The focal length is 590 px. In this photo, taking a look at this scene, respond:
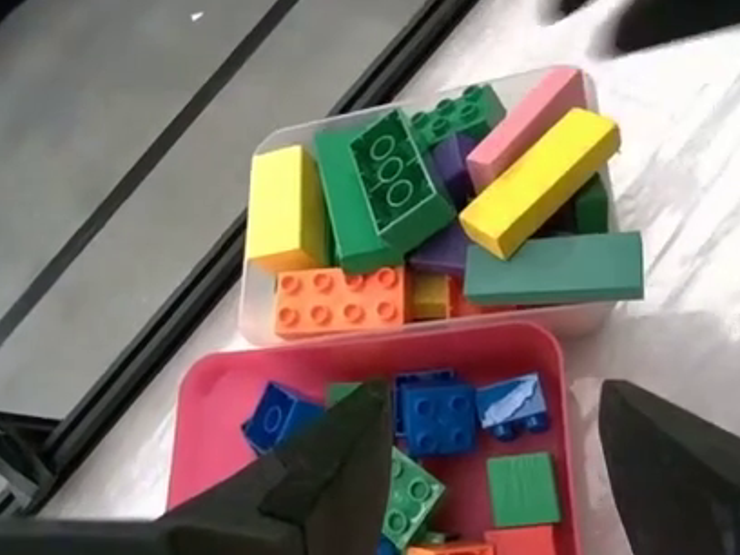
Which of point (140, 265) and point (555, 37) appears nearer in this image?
point (555, 37)

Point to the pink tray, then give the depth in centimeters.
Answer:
[557,360], 24.1 centimeters

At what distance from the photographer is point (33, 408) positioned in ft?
5.36

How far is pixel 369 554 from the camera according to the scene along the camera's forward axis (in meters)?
0.08

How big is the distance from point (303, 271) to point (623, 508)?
22.0 centimetres

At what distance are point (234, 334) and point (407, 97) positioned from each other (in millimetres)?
192

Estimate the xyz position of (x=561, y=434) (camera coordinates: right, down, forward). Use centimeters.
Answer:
(9.1, 7.5, 26.9)

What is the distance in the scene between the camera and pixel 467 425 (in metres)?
0.27

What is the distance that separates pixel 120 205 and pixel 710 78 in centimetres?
172.3

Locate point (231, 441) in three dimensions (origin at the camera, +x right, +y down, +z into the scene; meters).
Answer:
(-0.072, 0.086, 0.314)

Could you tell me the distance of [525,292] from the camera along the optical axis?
237 millimetres

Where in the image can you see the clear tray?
(276, 140)

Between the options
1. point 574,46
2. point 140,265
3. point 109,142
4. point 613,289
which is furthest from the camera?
point 109,142

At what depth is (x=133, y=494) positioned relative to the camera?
1.195 feet

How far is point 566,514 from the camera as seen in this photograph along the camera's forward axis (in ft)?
0.84

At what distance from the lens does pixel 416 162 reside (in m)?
0.27

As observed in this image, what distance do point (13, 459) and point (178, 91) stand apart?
5.477 feet

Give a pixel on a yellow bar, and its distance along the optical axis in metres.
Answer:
(535, 182), 0.242 metres

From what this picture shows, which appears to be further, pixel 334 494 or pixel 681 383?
pixel 681 383

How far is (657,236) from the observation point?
0.987ft
